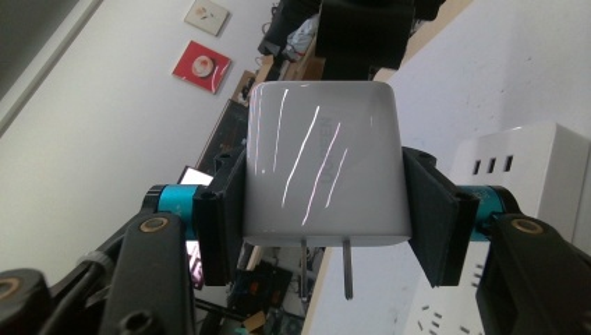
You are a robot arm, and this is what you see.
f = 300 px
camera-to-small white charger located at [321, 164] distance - 0.08 m
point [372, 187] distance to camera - 0.08 m
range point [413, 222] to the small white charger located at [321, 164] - 0.03 m
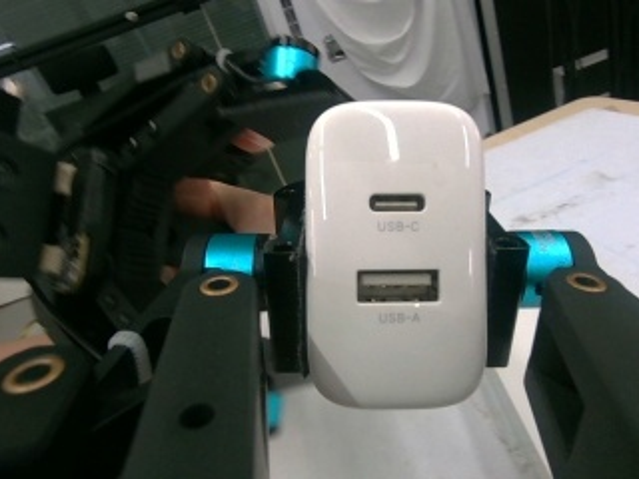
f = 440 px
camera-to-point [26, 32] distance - 1.83 m
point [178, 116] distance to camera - 0.13 m
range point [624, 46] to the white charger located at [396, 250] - 1.48 m
